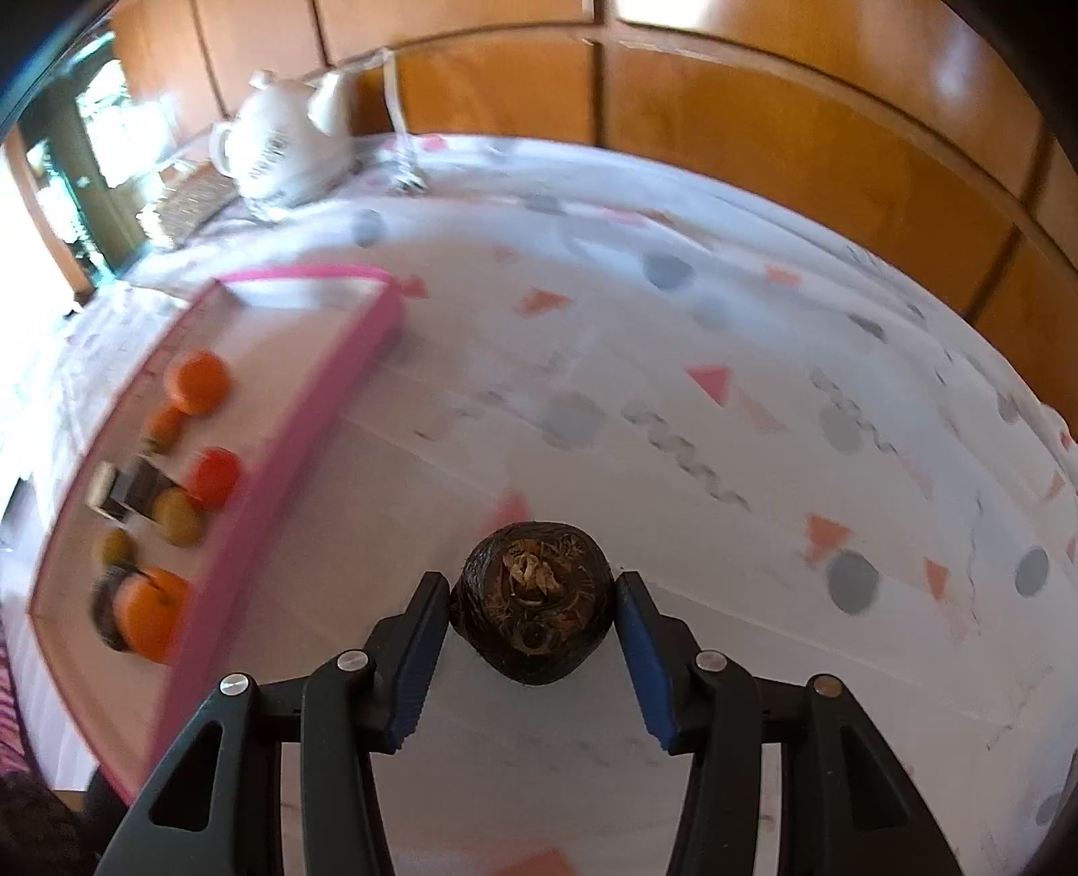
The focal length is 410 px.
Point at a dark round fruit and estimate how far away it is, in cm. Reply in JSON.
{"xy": [533, 594], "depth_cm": 10.6}
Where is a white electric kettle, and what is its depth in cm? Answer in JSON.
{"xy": [308, 147], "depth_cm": 29.7}
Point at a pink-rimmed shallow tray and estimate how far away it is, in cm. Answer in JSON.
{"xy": [297, 333], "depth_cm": 21.9}
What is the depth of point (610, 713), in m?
0.12
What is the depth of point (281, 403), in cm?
19.1
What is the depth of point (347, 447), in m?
0.18
